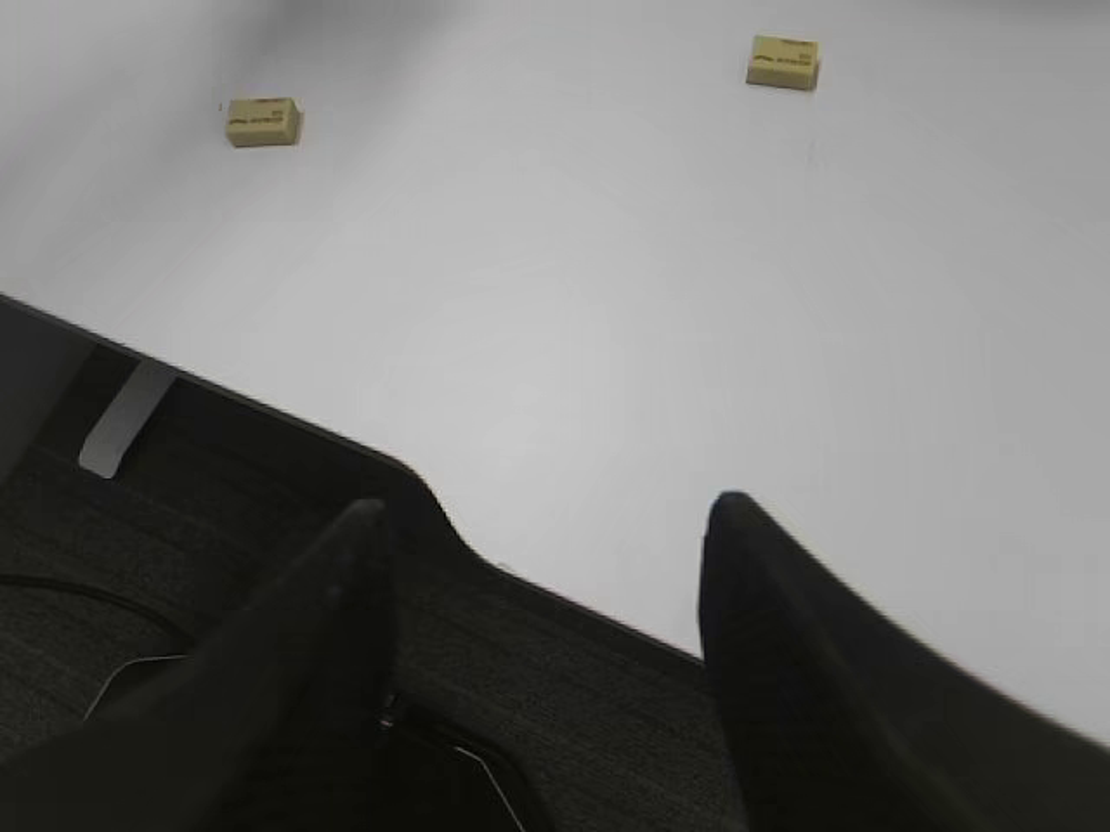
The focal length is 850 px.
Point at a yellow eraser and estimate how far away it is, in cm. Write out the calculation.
Position in the image: (781, 61)
Edge pixels: (750, 59), (817, 67)
Span in the image = sqrt((817 - 750)**2 + (67 - 59)**2) = 67 px
Physical span ~ 3.2 cm
Depth = focal length * physical span / span in the image = 850 * 3.2 / 67 = 40.6 cm
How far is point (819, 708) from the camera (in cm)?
7.7
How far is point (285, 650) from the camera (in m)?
0.081
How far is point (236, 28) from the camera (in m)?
0.469
